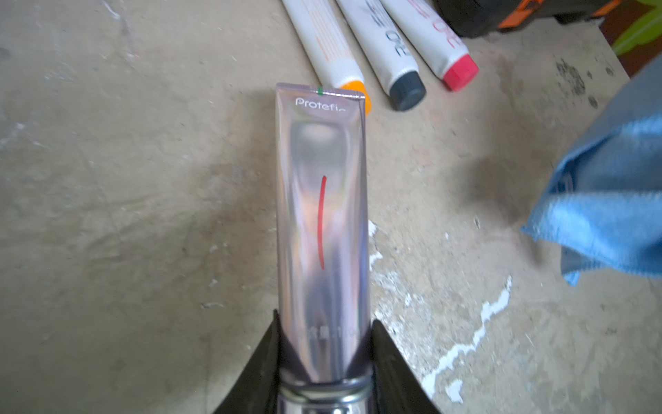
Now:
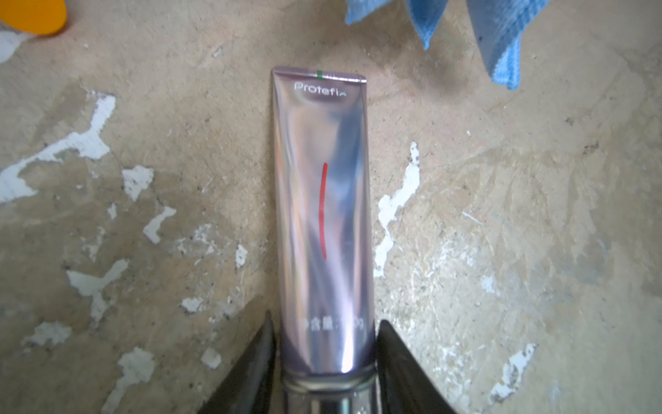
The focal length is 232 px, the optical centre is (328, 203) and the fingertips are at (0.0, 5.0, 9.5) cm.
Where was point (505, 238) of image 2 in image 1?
[545, 363]
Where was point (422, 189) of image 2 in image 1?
[508, 308]
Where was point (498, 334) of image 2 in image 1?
out of view
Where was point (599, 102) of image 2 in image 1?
[624, 303]
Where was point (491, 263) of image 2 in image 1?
[534, 374]
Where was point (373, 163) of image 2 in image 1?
[485, 278]
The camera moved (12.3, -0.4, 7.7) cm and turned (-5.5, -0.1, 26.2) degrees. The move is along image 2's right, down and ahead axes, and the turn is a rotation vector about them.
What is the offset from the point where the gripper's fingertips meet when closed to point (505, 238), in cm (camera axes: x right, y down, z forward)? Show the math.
In image 1: (545, 363)
Lens distortion: small
Corrected for the turn = (545, 363) rotated by (5.5, 0.1, -26.2) degrees = (579, 228)
Parallax in x = 579 - 505 = 74 px
Pixels from centre = 579 - 328 = 251 px
Depth = (focal length · move right - pixels from centre · move ahead) / parallax = (232 · 12.3 - 251 · 7.7) / 74 = (2853.6 - 1932.7) / 74 = 920.9 / 74 = 12.4 cm
Right of the camera ≈ 9.5 cm
Down from the camera ≈ 1.7 cm
From the fingertips = (right, down, depth) - fingertips = (9.5, 1.7, 12.4) - (0.0, 5.0, 9.5) = (9.5, -3.3, 2.9) cm
Between the fingers? no
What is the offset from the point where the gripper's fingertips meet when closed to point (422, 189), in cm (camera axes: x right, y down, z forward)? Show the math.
In image 1: (508, 308)
Lens distortion: small
Corrected for the turn = (508, 308) rotated by (5.5, 0.1, -26.2) degrees = (527, 196)
Parallax in x = 527 - 422 = 105 px
Pixels from centre = 527 - 328 = 199 px
Depth = (focal length · move right - pixels from centre · move ahead) / parallax = (232 · 12.3 - 199 · 7.7) / 105 = (2853.6 - 1532.3) / 105 = 1321.3 / 105 = 12.6 cm
Right of the camera = (x - centre x) · depth / focal length = (422 - 328) · 12.6 / 232 = 5.1 cm
Down from the camera = (y - centre y) · depth / focal length = (189 - 203) · 12.6 / 232 = -0.8 cm
From the fingertips = (right, down, depth) - fingertips = (5.1, -0.8, 12.6) - (0.0, 5.0, 9.5) = (5.1, -5.8, 3.1) cm
Between the fingers? no
